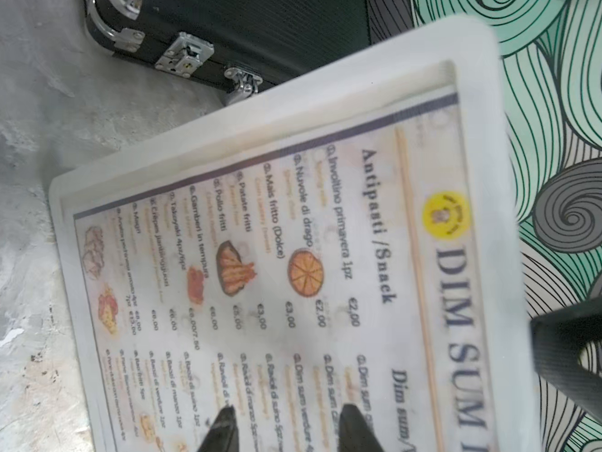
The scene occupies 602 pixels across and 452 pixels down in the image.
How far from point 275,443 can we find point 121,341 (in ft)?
0.311

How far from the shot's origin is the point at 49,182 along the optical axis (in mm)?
177

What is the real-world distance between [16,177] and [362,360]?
20.3cm

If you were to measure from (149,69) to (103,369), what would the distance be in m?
0.198

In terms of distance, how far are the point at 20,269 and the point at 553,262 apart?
0.647 meters

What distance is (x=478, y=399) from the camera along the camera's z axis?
0.293ft

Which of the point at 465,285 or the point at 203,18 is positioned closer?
the point at 465,285

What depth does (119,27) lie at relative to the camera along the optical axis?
182 millimetres

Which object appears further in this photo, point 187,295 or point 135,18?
point 135,18

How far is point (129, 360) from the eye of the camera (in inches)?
5.99

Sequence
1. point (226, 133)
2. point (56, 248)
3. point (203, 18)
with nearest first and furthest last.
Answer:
point (226, 133)
point (56, 248)
point (203, 18)

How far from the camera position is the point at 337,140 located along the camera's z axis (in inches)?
3.80

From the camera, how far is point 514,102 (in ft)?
1.605

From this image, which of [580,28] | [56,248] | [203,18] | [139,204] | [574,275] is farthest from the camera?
[574,275]

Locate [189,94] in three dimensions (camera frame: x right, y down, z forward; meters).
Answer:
(-0.093, -0.101, 0.256)

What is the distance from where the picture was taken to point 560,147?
46.6 cm

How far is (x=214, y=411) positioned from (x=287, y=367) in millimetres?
45

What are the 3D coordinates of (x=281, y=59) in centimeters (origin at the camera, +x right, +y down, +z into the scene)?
(-1.7, -12.6, 25.4)

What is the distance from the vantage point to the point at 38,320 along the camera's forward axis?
0.164m

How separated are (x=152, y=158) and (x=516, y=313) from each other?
0.141 meters

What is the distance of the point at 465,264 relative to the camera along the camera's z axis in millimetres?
90

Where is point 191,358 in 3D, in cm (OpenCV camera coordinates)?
(-5.0, 5.6, 13.3)
